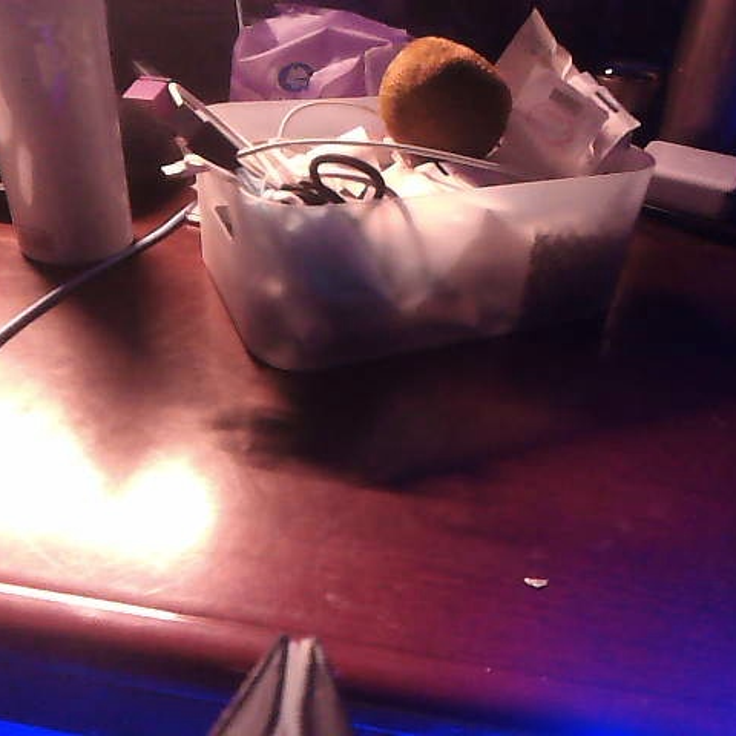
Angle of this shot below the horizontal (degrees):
36 degrees
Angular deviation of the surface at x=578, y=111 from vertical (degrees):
25 degrees
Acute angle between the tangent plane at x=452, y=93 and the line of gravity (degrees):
12 degrees
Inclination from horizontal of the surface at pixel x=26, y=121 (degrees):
88 degrees
